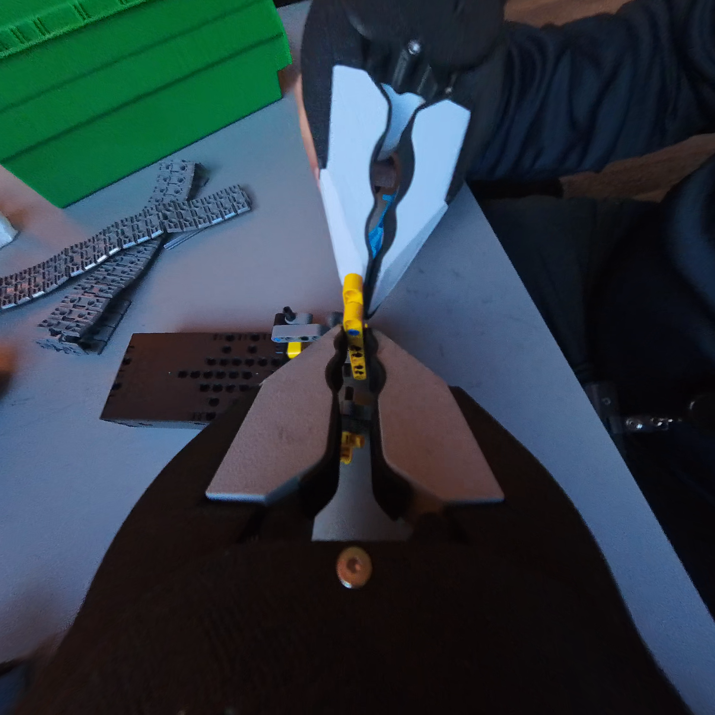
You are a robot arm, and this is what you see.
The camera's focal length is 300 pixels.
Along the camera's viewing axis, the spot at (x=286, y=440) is 0.08 m out.
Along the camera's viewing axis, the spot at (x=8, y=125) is 0.24 m out.
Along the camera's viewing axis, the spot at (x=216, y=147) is 0.32 m out.
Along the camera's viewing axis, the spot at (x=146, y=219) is 0.26 m out.
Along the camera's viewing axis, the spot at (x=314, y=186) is 0.28 m out.
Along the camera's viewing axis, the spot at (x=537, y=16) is 1.73 m out.
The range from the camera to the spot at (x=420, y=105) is 0.13 m.
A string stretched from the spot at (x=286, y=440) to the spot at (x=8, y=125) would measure 0.37 m.
